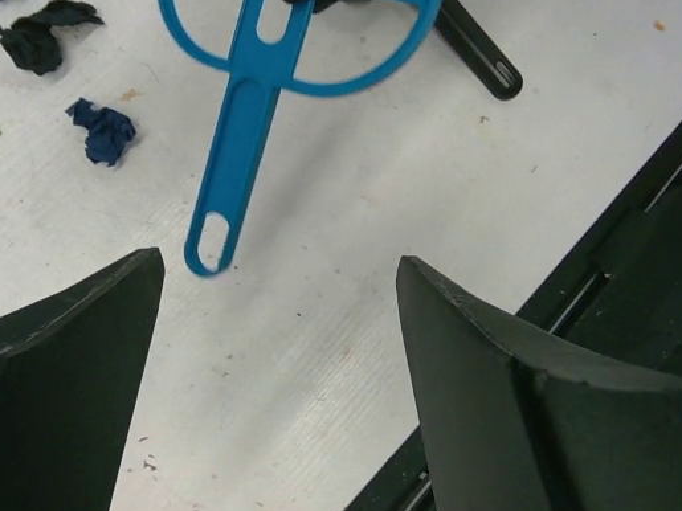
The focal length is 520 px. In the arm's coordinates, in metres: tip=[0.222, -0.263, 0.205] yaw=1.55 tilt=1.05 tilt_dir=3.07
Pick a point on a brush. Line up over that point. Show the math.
Brush: pixel (257, 68)
Spot straight below the gripper: (259, 280)
Error right in the picture ≈ -0.006 m
Error up in the picture ≈ 0.070 m
Picture right, in the arm's axes = (cos(yaw), sin(yaw)) = (cos(1.55), sin(1.55)) = (0.021, 1.000)
Picture up, in the arm's axes = (-sin(yaw), cos(yaw)) = (-1.000, 0.021)
Move = error right * picture right + error up * picture up = -0.006 * (0.021, 1.000) + 0.070 * (-1.000, 0.021) = (-0.070, -0.005) m
New position = tip + move = (0.222, -0.263) + (-0.070, -0.005) = (0.152, -0.268) m
Distance to move = sqrt((-0.070)^2 + (-0.005)^2) = 0.070 m
Lined up already (within 0.02 m)? 0.070 >= 0.02, so no
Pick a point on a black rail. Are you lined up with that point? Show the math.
Black rail: pixel (615, 279)
Spot straight below the gripper: (259, 280)
Error right in the picture ≈ 0.248 m
Error up in the picture ≈ 0.004 m
Picture right, in the arm's axes = (cos(yaw), sin(yaw)) = (cos(1.55), sin(1.55)) = (0.021, 1.000)
Picture up, in the arm's axes = (-sin(yaw), cos(yaw)) = (-1.000, 0.021)
Move = error right * picture right + error up * picture up = 0.248 * (0.021, 1.000) + 0.004 * (-1.000, 0.021) = (0.001, 0.248) m
New position = tip + move = (0.222, -0.263) + (0.001, 0.248) = (0.223, -0.015) m
Distance to move = sqrt(0.001^2 + 0.248^2) = 0.248 m
Lined up (within 0.02 m)? 0.248 >= 0.02, so no
